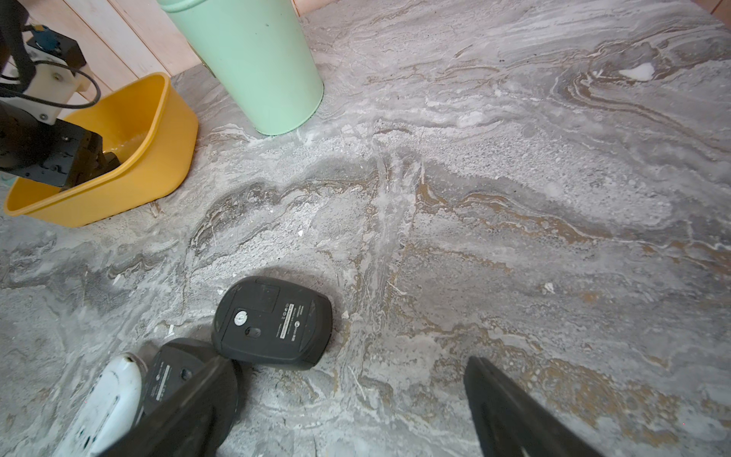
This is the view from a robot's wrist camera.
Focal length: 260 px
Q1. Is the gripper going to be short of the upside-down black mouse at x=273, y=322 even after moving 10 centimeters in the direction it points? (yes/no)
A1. No

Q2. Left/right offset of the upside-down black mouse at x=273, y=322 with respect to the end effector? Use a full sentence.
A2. The off-center distance of the upside-down black mouse at x=273, y=322 from the gripper centerline is 6.0 centimeters left.

